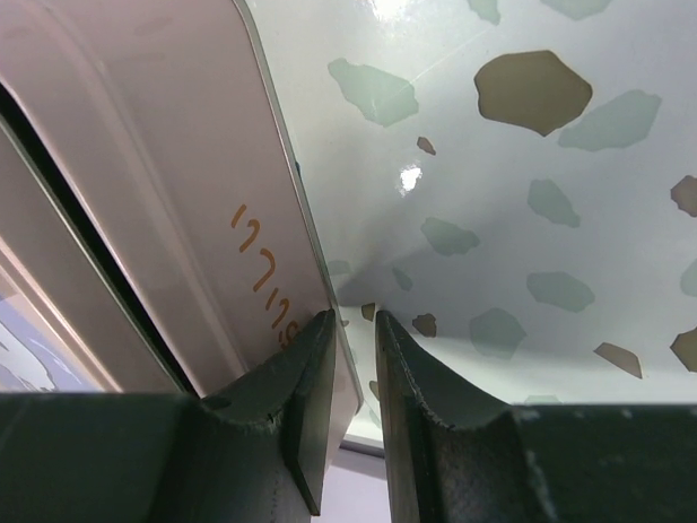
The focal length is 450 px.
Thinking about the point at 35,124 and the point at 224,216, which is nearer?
the point at 35,124

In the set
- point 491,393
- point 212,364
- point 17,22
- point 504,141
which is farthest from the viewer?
point 491,393

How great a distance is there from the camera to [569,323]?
11.3 centimetres

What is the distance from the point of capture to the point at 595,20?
7.3 centimetres

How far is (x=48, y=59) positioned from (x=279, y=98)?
0.052 meters

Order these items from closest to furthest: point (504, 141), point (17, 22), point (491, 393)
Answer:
1. point (17, 22)
2. point (504, 141)
3. point (491, 393)

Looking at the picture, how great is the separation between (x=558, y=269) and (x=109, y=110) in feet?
0.337

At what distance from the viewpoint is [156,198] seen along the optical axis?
9.6 cm

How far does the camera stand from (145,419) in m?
0.033

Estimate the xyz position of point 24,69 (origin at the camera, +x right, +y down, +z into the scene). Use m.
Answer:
(-0.054, -0.032, 0.074)

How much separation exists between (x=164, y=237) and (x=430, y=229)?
2.57 inches

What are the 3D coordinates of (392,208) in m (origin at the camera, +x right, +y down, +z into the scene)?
(0.012, -0.014, 0.119)

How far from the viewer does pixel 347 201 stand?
126mm

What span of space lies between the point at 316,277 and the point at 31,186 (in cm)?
8.2

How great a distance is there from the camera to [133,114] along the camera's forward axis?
0.089 metres

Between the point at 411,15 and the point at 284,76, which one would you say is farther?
the point at 284,76

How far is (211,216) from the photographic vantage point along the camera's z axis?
0.109 meters

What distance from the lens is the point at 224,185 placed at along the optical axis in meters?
0.110

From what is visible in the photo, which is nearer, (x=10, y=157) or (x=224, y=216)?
(x=10, y=157)

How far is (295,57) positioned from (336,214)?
0.143ft

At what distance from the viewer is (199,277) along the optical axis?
4.26 inches

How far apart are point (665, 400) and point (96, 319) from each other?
0.462 ft

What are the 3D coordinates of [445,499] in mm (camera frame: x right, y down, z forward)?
(14, 34, 61)
